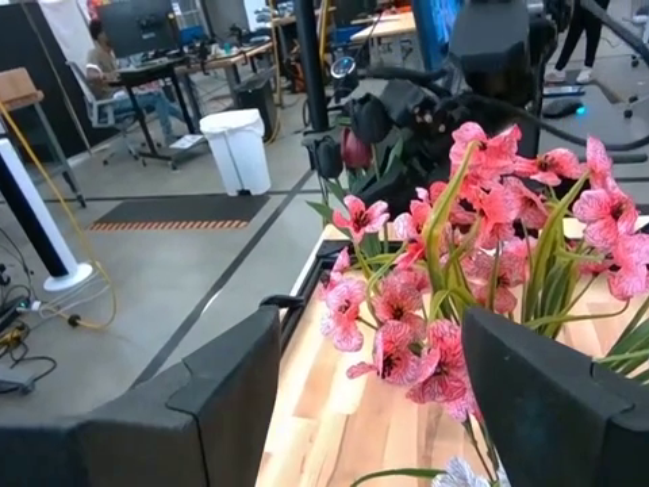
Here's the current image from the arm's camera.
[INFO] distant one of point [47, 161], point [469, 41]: point [47, 161]
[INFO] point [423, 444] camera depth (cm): 50
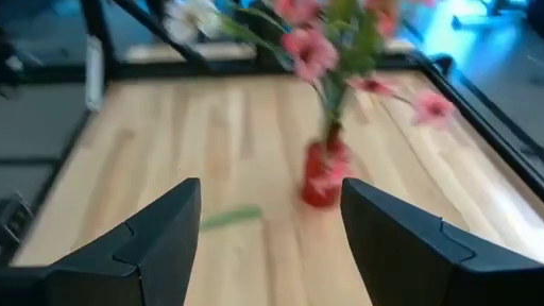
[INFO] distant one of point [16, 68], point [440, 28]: point [440, 28]
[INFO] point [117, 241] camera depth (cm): 6
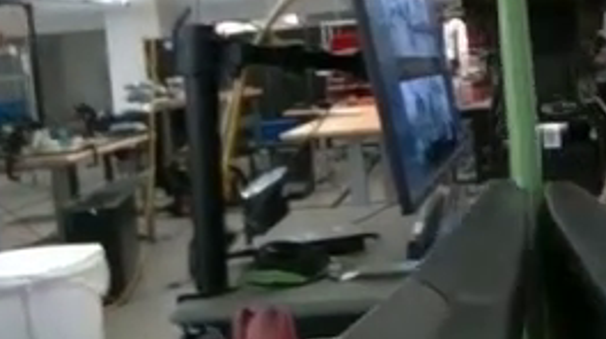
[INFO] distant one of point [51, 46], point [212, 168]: point [51, 46]
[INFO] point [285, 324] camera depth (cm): 48
